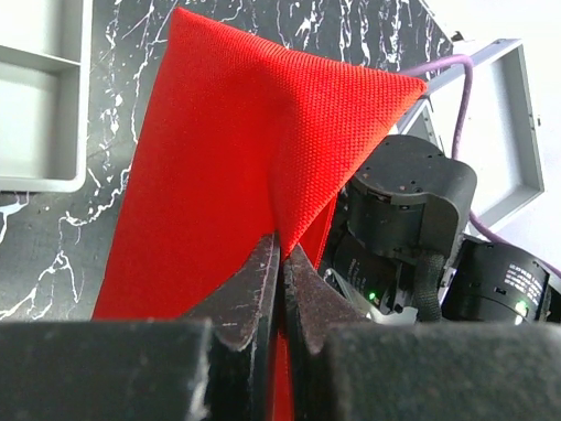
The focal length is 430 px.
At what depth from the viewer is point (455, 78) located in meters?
0.53

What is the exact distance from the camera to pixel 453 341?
33 mm

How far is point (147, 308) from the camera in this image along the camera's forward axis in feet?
0.60

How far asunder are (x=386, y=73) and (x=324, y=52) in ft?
1.44

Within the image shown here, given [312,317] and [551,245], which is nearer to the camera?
[312,317]

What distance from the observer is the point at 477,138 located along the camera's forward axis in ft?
2.00

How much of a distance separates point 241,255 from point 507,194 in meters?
0.64

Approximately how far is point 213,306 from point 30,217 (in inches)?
10.61

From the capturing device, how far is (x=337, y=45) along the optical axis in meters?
0.57

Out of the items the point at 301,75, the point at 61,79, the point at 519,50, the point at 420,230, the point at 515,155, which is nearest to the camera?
the point at 301,75

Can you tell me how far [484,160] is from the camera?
0.63 m

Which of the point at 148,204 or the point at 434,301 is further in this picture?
the point at 434,301

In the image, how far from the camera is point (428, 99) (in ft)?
1.67

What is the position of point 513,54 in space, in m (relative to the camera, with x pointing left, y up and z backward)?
(-0.307, 0.205, -0.552)

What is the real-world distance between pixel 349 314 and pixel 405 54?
0.72 meters

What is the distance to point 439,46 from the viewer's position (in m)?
0.83

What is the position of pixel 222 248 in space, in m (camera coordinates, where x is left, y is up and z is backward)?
(0.021, -0.014, -0.157)
